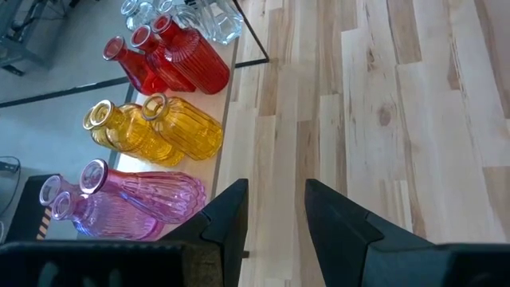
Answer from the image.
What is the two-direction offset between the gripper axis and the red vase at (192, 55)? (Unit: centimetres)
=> Roughly 9.6 cm to the left and 5.1 cm up.
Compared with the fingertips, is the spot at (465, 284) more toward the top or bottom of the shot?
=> The spot at (465, 284) is nearer the bottom of the shot than the fingertips.
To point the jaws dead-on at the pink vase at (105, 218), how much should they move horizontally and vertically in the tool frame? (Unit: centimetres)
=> 18.2 cm to the left and 12.1 cm down to line up with the pink vase at (105, 218).
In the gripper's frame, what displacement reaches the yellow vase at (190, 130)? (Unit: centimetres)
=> In the end effector's own frame, reaching the yellow vase at (190, 130) takes a move of 9.3 cm to the left, 3.5 cm down and 20.8 cm forward.
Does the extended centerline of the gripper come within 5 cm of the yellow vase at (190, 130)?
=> No
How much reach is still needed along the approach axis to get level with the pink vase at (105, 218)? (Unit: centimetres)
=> About 14.7 cm.
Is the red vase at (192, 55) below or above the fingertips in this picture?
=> In the picture, the red vase at (192, 55) is above the fingertips.
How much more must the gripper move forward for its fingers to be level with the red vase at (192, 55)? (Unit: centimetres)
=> About 26.4 cm.
